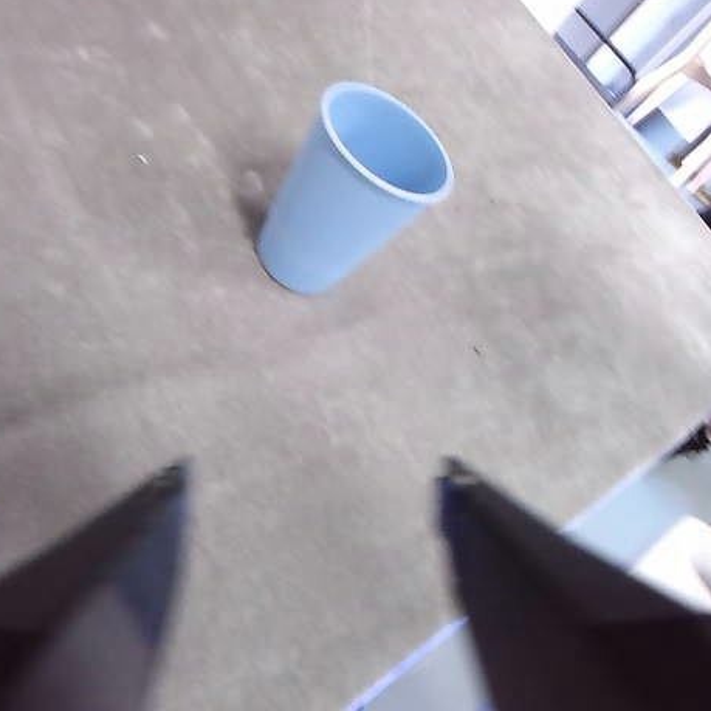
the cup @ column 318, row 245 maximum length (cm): 11.8
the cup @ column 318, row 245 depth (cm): 39.6
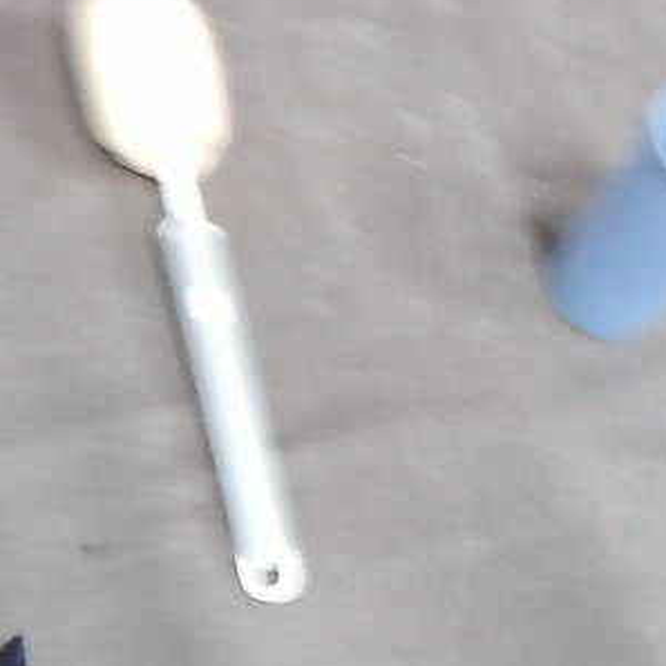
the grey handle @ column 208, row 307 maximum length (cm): 16.3
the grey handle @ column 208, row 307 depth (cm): 40.6
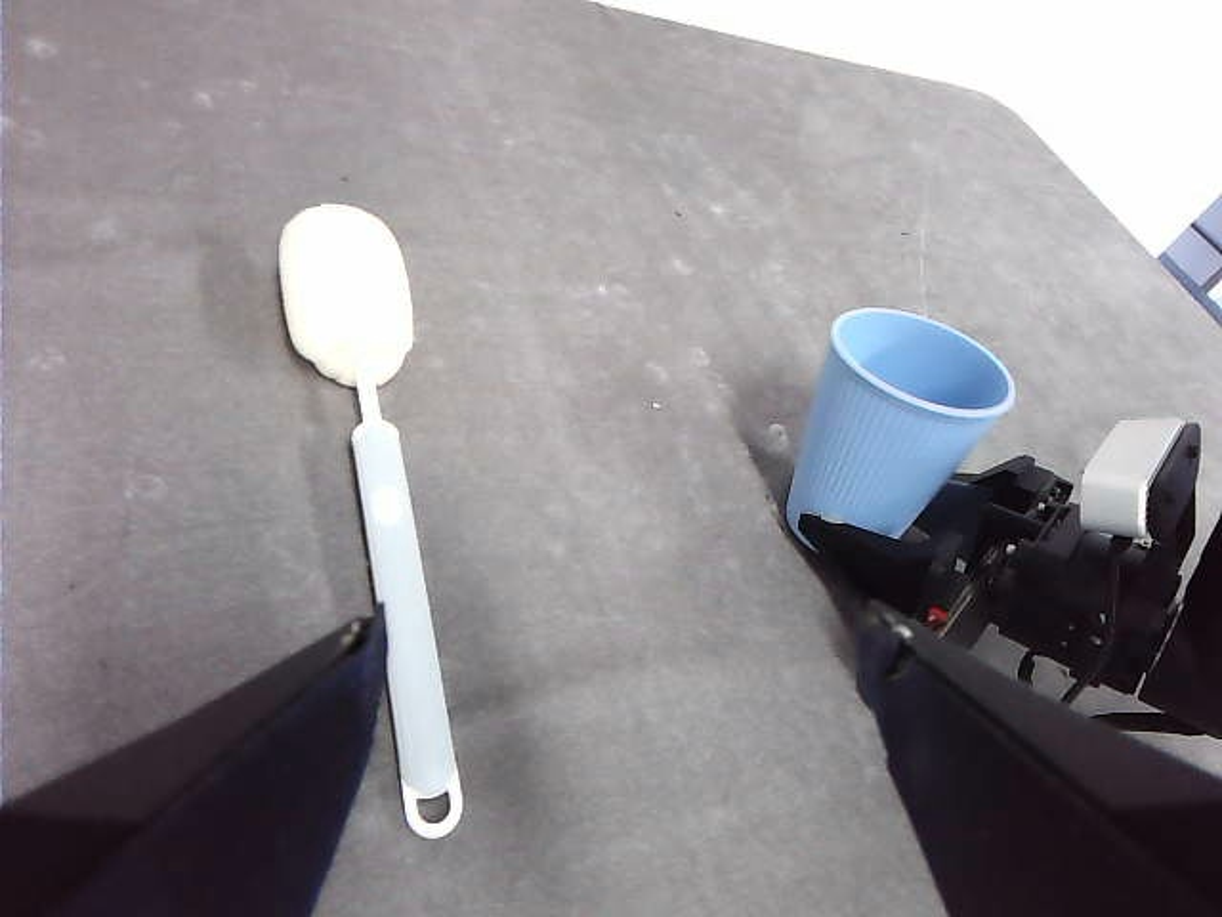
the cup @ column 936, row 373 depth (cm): 41.0
